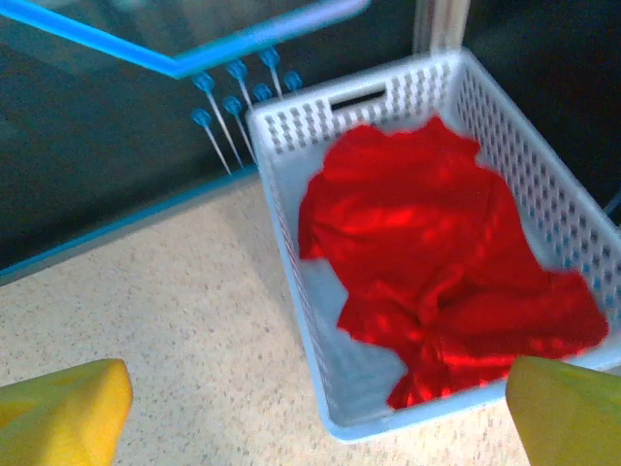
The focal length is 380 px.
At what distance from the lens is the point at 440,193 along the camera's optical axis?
1.259 feet

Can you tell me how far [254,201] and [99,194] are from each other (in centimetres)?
18.4

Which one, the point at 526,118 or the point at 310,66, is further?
the point at 310,66

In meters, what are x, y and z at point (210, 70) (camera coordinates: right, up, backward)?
(-0.103, 0.168, -0.381)

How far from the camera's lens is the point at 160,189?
1.565ft

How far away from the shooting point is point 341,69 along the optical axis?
1.429 feet

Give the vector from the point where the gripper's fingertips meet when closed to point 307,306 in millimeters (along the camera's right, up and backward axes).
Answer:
(-6, -26, -239)

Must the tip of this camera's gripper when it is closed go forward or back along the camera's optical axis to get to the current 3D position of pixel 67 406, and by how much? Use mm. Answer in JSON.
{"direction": "back", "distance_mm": 21}

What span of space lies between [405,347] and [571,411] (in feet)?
0.874

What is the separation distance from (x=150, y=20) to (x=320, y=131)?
20.1 cm

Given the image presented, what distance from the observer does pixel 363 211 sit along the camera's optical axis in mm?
386

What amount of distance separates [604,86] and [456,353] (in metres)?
0.233

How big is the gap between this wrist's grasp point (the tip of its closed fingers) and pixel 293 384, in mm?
269

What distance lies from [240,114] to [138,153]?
123 mm

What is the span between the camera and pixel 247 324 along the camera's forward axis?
378 mm

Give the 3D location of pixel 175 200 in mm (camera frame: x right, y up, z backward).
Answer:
(-176, 47, -487)

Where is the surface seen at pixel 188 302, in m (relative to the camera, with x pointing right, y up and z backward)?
(-0.130, -0.069, -0.400)

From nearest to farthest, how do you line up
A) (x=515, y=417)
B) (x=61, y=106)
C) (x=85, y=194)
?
(x=515, y=417), (x=61, y=106), (x=85, y=194)

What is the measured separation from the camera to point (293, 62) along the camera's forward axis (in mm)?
408

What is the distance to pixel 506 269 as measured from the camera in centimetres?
34.0

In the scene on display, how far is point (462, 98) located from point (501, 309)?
0.247 metres

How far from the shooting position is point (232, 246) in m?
0.428

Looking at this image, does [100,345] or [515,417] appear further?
[100,345]

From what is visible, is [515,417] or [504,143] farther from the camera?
[504,143]

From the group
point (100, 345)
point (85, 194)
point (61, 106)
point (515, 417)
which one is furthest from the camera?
point (85, 194)

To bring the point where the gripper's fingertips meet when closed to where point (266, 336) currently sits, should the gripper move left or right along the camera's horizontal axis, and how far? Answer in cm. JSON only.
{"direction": "left", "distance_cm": 4.6}

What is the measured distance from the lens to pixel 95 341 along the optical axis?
39.3cm
